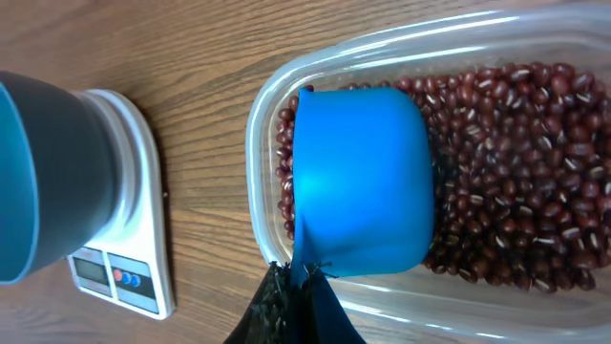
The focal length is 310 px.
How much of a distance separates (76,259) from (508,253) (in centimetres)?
40.8

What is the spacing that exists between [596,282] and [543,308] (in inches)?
0.78

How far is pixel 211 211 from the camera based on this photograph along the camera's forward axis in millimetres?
267

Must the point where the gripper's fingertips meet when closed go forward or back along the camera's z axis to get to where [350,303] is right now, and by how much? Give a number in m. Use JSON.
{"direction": "forward", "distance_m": 0.046}

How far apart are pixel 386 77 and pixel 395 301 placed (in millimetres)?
100

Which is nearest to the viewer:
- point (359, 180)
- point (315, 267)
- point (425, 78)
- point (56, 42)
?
point (315, 267)

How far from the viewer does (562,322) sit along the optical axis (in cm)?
10.7

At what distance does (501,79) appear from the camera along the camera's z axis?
0.125 meters

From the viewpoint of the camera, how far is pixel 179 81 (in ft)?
0.886

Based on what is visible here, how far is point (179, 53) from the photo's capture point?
0.875ft

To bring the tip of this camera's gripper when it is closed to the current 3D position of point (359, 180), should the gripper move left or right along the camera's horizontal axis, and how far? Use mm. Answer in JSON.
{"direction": "right", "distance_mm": 20}

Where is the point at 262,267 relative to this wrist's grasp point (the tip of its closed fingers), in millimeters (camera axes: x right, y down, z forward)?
(-33, 43, 153)

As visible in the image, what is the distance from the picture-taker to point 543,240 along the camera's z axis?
121mm

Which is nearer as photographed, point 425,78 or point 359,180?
point 359,180

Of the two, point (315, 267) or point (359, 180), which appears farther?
point (359, 180)

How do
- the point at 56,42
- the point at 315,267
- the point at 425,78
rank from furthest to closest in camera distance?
the point at 56,42 > the point at 425,78 > the point at 315,267

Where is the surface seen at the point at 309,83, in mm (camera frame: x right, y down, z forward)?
(3, -40, 143)

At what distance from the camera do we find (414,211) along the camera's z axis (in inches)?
4.38

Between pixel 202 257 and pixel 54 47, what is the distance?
0.309 m

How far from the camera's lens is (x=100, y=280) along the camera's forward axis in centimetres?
33.0

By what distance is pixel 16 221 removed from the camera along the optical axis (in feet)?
0.953

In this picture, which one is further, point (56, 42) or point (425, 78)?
point (56, 42)

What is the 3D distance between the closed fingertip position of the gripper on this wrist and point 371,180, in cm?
4.2

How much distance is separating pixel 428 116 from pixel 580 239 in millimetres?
74

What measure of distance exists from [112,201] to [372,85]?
0.229 meters

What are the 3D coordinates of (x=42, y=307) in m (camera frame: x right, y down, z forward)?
(-0.374, 0.197, 0.441)

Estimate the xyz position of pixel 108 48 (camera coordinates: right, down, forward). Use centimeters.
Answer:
(-19.8, -12.4, 31.2)
